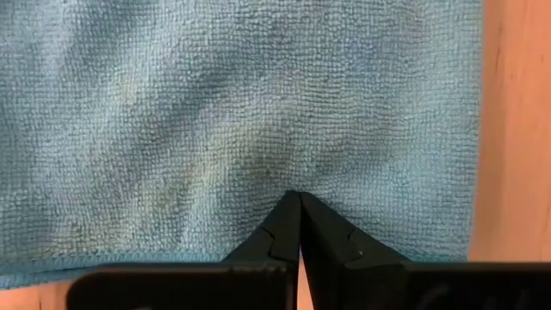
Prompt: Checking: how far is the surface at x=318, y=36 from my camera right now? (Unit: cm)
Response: About 9.9 cm from the camera.

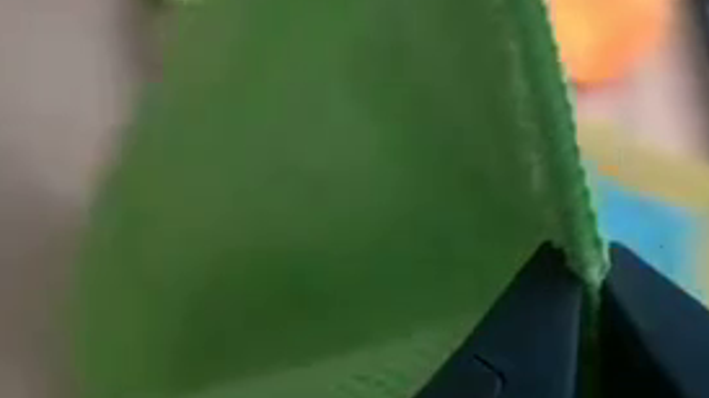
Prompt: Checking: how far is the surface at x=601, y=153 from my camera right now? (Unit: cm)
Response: About 53.9 cm from the camera.

